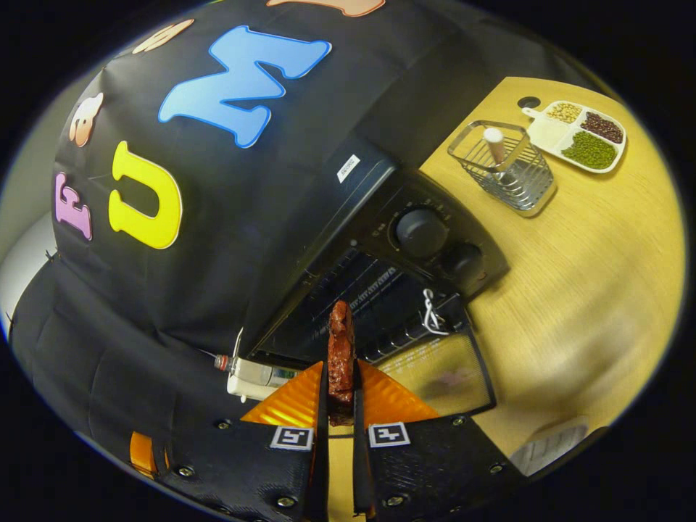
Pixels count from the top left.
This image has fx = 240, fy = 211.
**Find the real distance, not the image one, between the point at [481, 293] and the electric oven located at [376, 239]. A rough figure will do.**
~17 centimeters

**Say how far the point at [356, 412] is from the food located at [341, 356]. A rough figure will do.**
~4 centimeters

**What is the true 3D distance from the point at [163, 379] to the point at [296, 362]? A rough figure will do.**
~113 centimeters

